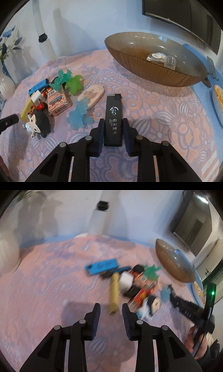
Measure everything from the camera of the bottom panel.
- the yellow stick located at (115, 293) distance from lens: 0.152 m
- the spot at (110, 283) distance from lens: 0.181 m
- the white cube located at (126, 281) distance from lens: 0.166 m
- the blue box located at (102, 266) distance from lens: 0.186 m
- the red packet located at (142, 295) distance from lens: 0.154 m
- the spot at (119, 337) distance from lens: 0.122 m
